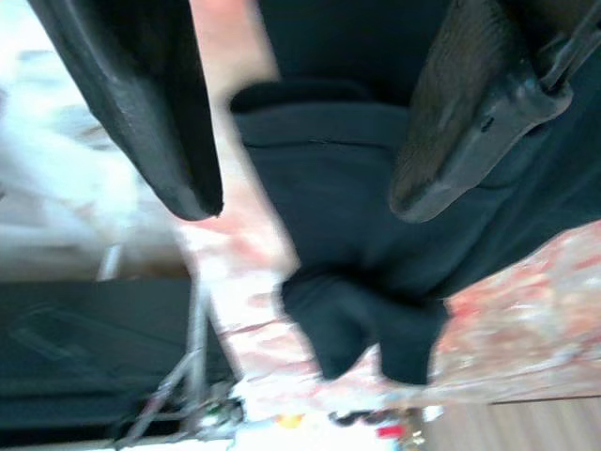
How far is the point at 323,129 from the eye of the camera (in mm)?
170

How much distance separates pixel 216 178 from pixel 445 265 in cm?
23.1

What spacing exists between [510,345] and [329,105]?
44.7cm

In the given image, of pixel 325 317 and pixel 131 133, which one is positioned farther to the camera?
pixel 325 317

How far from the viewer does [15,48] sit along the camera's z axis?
2.829 ft

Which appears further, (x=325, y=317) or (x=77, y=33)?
(x=325, y=317)

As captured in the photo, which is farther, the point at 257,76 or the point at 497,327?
the point at 497,327

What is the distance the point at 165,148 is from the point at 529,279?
341mm

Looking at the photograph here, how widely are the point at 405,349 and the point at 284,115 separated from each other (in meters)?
0.285

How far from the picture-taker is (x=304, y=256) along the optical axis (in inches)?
10.52

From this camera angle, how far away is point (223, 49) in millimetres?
142

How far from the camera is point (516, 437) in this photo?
0.913 meters

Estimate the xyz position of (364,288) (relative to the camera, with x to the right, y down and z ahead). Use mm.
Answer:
(50, 44, 291)

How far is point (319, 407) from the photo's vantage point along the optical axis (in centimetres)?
68.6

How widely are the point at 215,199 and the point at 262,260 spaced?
0.180 m

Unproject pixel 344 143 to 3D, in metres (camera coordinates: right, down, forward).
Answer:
(0.021, -0.042, 0.177)

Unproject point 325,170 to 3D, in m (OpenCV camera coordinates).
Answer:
(0.013, -0.033, 0.196)

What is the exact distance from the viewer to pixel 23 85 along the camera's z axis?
935 mm

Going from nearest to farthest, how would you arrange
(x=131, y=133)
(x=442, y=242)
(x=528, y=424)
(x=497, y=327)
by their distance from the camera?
(x=131, y=133)
(x=442, y=242)
(x=497, y=327)
(x=528, y=424)

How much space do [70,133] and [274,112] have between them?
1141mm

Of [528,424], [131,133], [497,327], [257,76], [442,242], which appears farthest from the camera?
[528,424]

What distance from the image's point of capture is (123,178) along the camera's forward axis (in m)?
1.234

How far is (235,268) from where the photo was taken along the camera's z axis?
0.272 meters
